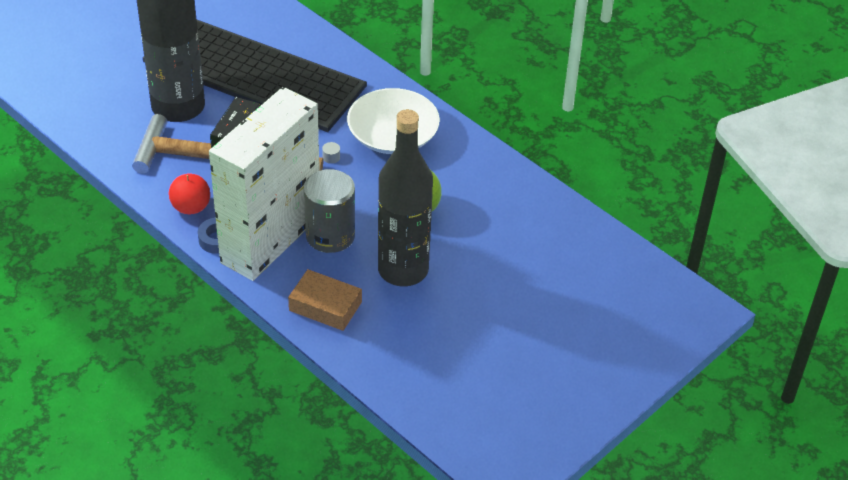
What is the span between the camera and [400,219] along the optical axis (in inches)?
83.29

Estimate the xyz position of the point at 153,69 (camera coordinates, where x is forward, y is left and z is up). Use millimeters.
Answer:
(2375, 425, 268)

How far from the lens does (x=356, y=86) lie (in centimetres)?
249.8

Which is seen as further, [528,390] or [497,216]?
[497,216]

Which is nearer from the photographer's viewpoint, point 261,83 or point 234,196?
point 234,196

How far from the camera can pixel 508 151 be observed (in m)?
2.422

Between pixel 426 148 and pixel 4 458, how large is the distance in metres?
1.198

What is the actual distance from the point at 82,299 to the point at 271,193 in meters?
1.311

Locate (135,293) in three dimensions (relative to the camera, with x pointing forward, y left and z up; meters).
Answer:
(3.343, 0.638, -0.118)

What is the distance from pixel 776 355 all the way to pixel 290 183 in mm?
1491

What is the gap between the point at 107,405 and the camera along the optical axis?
3.132 meters

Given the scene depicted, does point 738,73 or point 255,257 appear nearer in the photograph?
point 255,257

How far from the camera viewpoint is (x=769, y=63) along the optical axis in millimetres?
3949

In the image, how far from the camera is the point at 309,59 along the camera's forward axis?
8.409 ft

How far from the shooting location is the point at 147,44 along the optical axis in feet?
7.690

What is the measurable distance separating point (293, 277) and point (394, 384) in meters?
0.246

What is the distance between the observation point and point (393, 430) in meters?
2.043
